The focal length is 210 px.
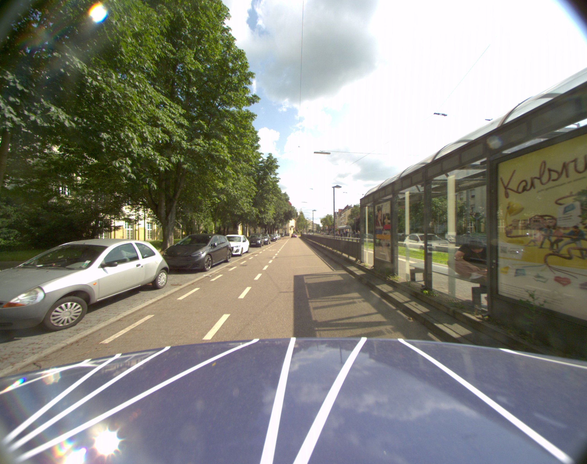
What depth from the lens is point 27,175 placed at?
915 cm

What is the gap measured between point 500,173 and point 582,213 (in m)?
0.95

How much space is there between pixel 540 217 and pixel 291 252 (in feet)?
48.9

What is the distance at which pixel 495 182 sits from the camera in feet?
8.73

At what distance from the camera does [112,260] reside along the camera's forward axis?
4876 mm

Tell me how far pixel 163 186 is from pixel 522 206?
1468cm

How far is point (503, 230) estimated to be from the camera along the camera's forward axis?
2.61 metres

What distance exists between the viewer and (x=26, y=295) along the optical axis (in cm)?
319

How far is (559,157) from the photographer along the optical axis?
2.06m

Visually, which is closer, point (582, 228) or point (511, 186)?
point (582, 228)

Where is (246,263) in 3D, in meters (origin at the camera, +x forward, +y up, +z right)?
(11.80, -1.79, -2.69)

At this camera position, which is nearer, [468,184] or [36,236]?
[468,184]

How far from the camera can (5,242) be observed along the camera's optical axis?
1457 centimetres

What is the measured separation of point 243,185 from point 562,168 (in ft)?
66.0

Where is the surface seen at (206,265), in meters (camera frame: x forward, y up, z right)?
(8.66, -1.39, -3.60)

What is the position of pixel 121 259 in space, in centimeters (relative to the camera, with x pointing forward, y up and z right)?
(503, -67, -414)

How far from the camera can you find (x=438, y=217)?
1290 inches

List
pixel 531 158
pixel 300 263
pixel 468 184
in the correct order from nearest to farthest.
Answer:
1. pixel 531 158
2. pixel 468 184
3. pixel 300 263

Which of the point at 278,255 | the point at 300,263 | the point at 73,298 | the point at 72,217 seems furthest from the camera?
the point at 72,217

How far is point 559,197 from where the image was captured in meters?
2.05

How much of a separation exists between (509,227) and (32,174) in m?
16.9

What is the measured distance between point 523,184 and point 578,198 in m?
0.54
